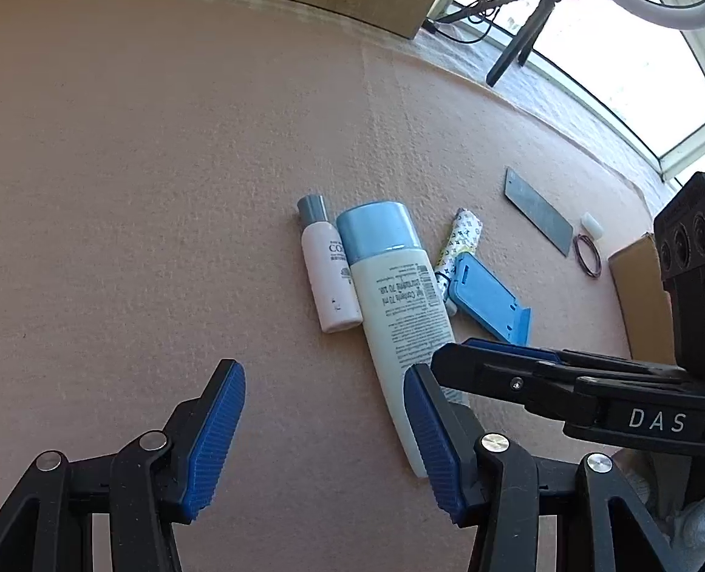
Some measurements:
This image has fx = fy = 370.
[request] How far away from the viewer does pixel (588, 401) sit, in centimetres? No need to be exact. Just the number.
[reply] 9
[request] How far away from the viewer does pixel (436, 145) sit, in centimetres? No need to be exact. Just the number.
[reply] 28
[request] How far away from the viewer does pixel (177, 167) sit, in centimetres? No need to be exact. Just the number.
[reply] 18
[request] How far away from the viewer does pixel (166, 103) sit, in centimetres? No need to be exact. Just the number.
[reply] 19
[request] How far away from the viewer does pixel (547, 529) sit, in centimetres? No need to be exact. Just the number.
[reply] 20
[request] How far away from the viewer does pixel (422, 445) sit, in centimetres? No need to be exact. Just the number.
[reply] 10
